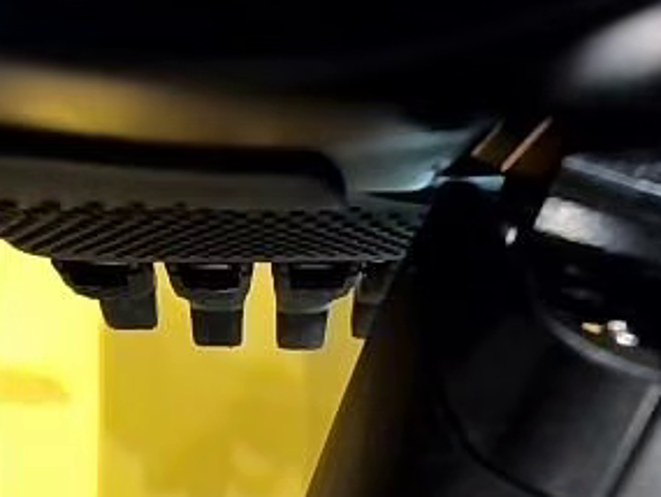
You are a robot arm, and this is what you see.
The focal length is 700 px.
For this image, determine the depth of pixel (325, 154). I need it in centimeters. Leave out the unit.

6.4

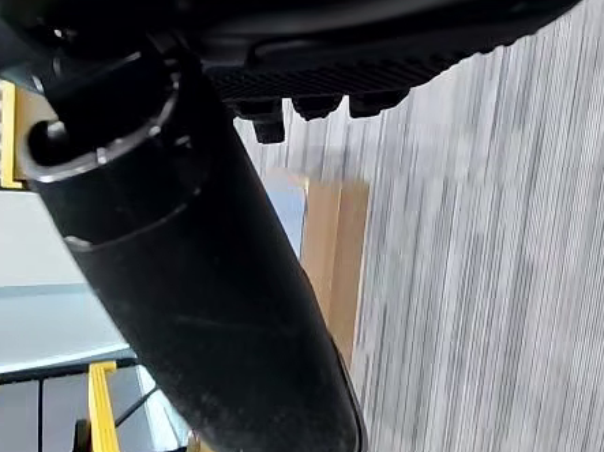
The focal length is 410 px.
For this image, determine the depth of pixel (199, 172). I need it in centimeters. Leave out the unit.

6.0

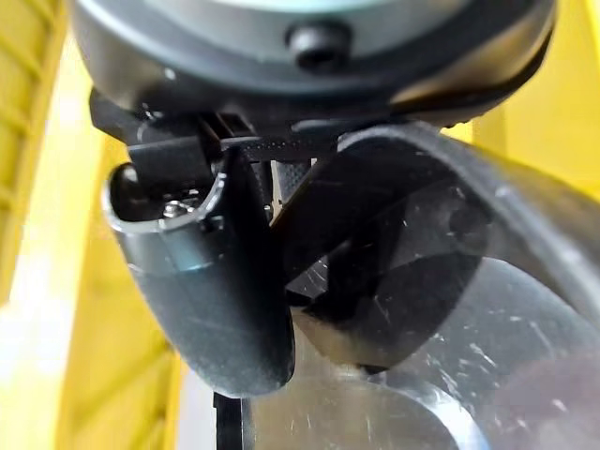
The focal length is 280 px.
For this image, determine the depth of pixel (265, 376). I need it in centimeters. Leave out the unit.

8.3

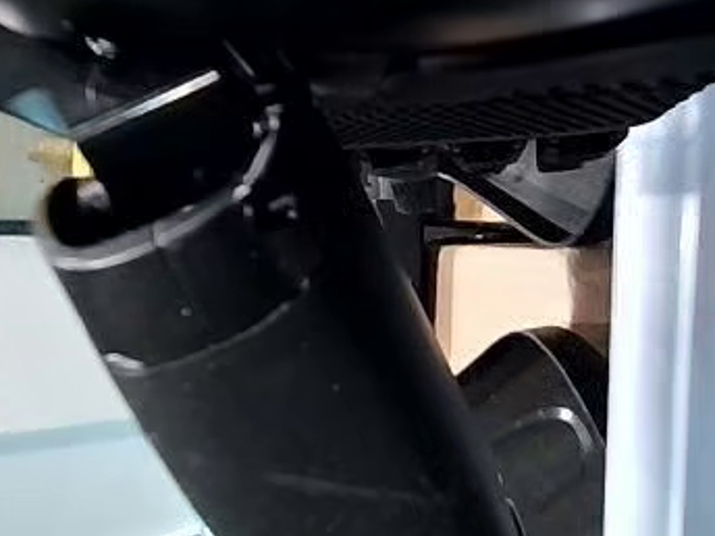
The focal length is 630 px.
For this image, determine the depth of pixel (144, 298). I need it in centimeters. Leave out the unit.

5.9

